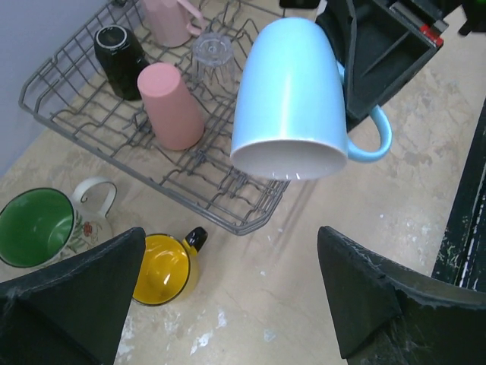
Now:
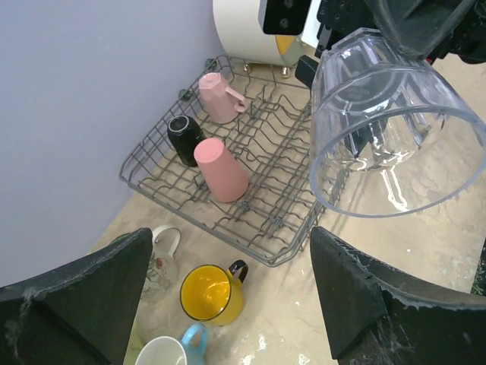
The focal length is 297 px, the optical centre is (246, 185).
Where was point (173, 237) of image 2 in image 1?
[106, 193]
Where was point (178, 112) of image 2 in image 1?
[109, 22]
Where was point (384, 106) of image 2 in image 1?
out of view
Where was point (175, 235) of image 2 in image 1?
[109, 190]
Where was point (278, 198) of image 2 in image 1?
hidden
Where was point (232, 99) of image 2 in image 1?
[185, 14]
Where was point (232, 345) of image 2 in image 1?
[186, 323]
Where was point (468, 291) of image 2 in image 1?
[434, 259]
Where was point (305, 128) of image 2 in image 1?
hidden
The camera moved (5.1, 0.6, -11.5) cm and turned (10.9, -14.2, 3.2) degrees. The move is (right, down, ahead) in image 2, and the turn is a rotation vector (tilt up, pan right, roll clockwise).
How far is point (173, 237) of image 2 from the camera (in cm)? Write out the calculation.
Match in image 1: (106, 193)
Lens distortion: small
Corrected for the turn = (106, 193) rotated by (-10.9, 14.2, -3.2) degrees = (188, 253)
Disparity in y = 253 − 237 = 16 px
Pixels from centre = 253 − 185 = 68 px
Depth = (focal length × move down − pixels from centre × move ahead) ÷ disparity = (297 × 0.6 − 68 × (-11.5)) ÷ 16 = (178.2 − (-782)) ÷ 16 = 960.2 ÷ 16 = 60.0 cm
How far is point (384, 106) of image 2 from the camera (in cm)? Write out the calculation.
Match in image 1: out of view, so can't triangulate
Depth ≈ 13.0 cm
